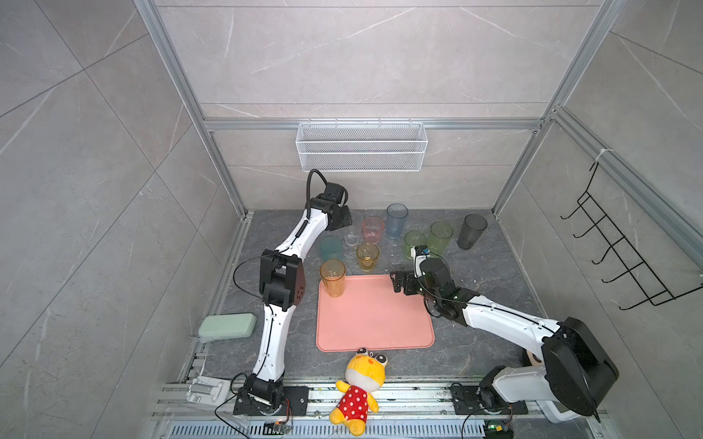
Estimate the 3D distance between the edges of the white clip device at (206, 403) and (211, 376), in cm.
6.6
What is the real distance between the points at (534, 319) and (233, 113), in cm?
104.1
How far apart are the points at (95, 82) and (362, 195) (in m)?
0.877
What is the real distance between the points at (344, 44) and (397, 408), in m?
1.041
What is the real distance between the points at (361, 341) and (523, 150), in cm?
94.1
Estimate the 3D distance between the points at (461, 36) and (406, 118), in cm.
26.8
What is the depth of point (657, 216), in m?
0.582
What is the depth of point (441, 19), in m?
0.726
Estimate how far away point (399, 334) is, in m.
0.872
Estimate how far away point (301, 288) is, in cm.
64.4
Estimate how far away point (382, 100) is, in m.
0.890
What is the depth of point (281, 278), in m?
0.629
